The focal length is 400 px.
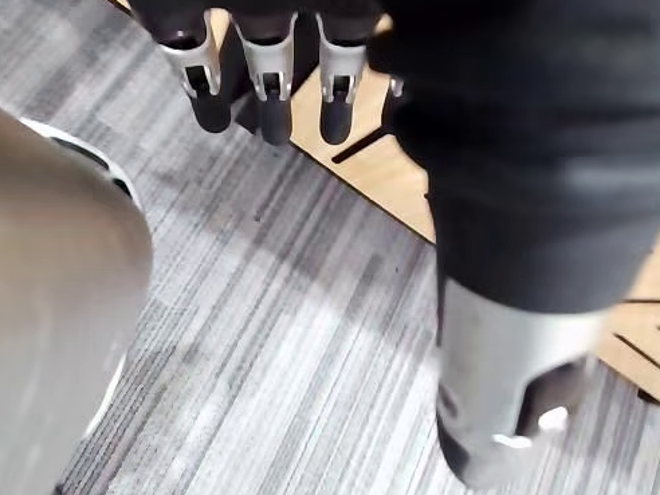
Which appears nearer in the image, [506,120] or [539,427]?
[506,120]

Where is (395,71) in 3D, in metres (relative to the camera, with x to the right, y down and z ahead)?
(0.011, -0.029, 0.065)

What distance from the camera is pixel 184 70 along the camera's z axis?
0.128 metres

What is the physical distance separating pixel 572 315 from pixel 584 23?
0.045 m

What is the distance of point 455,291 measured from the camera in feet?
0.249

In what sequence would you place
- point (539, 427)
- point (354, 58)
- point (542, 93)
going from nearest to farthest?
point (542, 93)
point (539, 427)
point (354, 58)

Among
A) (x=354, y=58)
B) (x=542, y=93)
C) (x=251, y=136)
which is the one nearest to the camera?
(x=542, y=93)

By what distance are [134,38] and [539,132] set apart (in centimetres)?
63.2

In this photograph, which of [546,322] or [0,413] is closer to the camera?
[546,322]

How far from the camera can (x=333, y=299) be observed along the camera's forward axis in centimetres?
67.5

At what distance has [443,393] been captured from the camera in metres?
0.095

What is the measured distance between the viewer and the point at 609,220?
6.0cm

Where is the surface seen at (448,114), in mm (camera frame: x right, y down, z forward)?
(18, -20, 60)

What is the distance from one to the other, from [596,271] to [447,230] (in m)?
0.023

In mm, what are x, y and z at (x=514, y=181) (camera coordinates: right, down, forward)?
(26, -9, 57)

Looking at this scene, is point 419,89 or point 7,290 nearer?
point 419,89

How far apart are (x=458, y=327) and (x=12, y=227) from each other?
0.115 m

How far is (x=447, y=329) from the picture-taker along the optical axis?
0.083 m

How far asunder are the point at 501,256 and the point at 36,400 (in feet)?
0.447

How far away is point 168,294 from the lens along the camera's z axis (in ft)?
1.852

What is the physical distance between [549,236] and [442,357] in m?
0.039

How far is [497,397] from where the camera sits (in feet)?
0.262

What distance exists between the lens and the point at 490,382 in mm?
79
